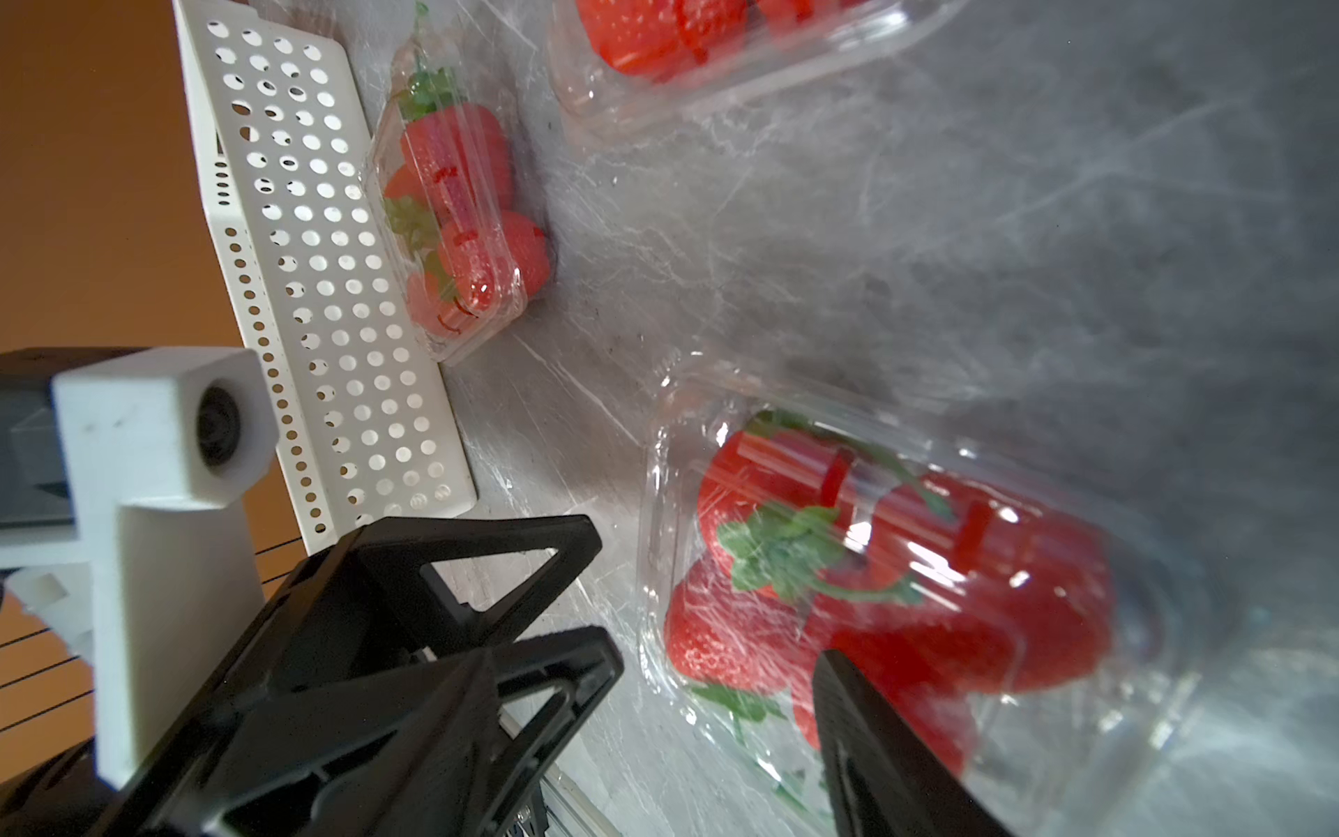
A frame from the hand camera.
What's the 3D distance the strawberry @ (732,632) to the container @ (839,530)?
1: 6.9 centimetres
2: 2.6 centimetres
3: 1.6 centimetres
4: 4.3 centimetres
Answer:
4
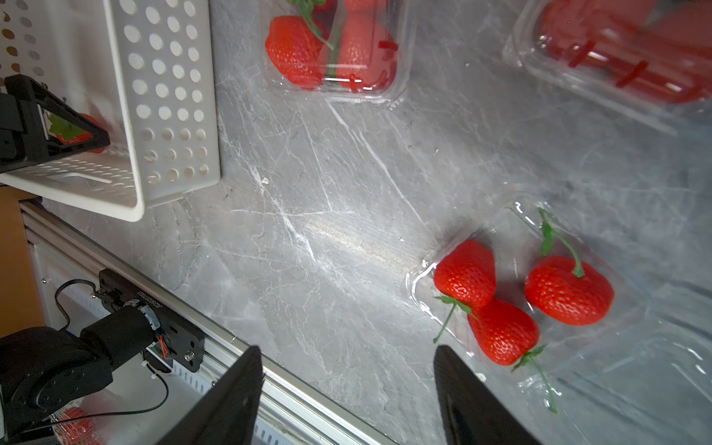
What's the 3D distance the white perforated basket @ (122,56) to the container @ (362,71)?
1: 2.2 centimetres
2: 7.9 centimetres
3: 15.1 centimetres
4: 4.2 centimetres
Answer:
3
